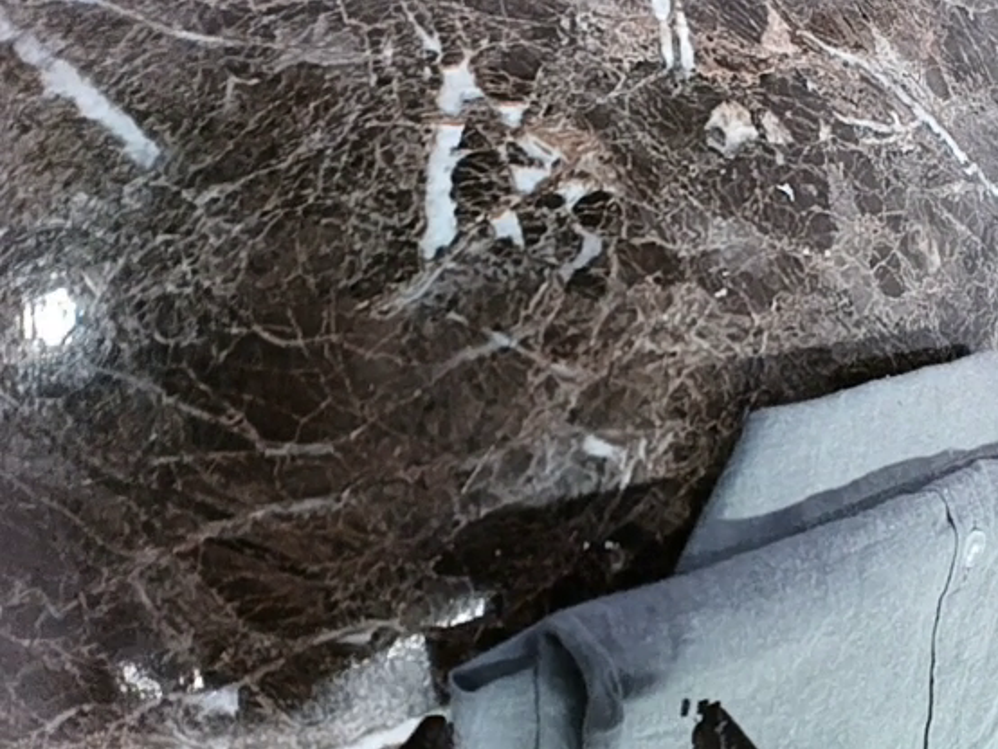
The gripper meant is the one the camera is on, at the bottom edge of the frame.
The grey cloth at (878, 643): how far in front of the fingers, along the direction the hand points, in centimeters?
Measured along the approach axis, the fingertips are short of the grey cloth at (878, 643) by 3.8 centimeters.
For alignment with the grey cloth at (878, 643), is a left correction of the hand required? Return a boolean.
False
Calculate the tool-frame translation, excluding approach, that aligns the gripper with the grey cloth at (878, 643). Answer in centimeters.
Aligning the claw with the grey cloth at (878, 643) in the gripper's own frame takes 7.8 centimeters right and 2.2 centimeters down.
